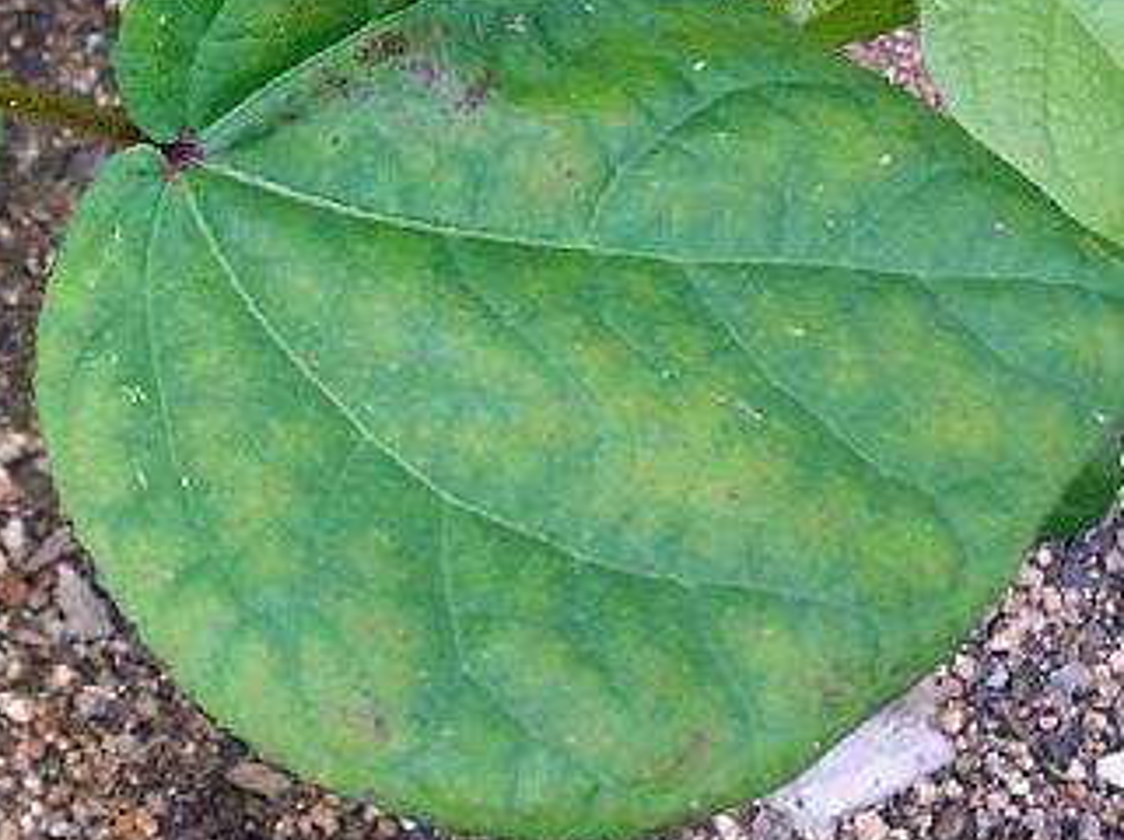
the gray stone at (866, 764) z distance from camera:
21.2 centimetres
